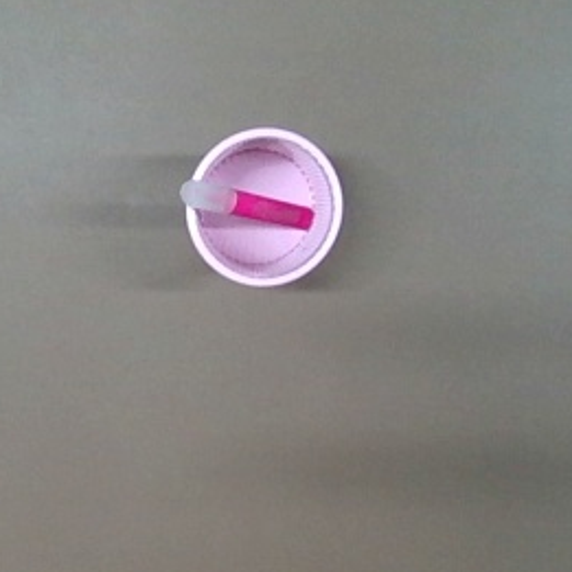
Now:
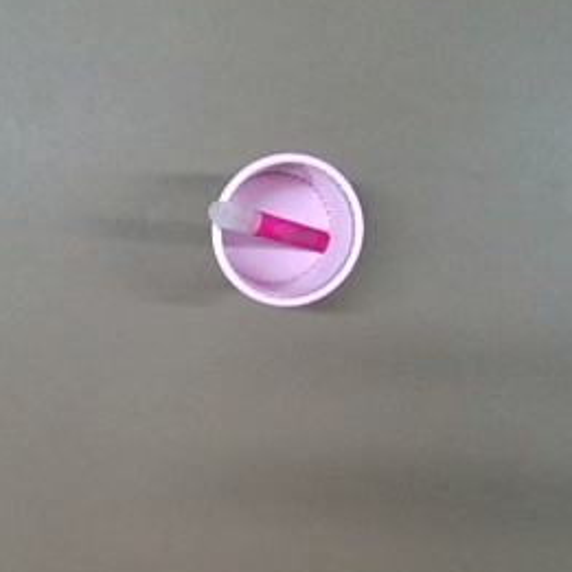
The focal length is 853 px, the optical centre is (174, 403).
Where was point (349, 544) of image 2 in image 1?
[349, 528]
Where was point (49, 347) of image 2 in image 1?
[33, 339]
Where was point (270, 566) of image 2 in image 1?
[270, 553]
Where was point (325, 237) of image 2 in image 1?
[308, 214]
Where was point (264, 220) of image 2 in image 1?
[239, 198]
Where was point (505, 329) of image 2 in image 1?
[501, 301]
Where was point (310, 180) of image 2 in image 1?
[290, 156]
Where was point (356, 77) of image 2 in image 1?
[334, 47]
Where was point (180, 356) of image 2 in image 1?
[167, 342]
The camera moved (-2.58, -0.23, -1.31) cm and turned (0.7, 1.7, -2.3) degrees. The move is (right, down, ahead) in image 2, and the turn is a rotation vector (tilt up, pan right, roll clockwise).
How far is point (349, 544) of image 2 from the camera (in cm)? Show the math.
In image 1: (349, 528)
Lens distortion: small
With the camera's turn undone = (349, 528) rotated by (-0.7, -1.7, 2.3) degrees = (318, 544)
Disparity in x = 318 - 349 = -31 px
Pixels from centre = 318 - 174 = 144 px
Depth = (focal length × move right - pixels from centre × move ahead) / disparity = (853 × (-2.58) - 144 × (-1.31)) / (-31) = (-2200.74 - (-188.64)) / (-31) = -2012.1 / (-31) = 64.9 cm
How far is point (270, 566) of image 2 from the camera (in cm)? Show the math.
In image 1: (270, 553)
Lens distortion: small
With the camera's turn undone = (270, 553) rotated by (-0.7, -1.7, 2.3) degrees = (238, 567)
Disparity in x = 238 - 270 = -32 px
Pixels from centre = 238 - 174 = 64 px
Depth = (focal length × move right - pixels from centre × move ahead) / disparity = (853 × (-2.58) - 64 × (-1.31)) / (-32) = (-2200.74 - (-83.84)) / (-32) = -2116.9 / (-32) = 66.2 cm
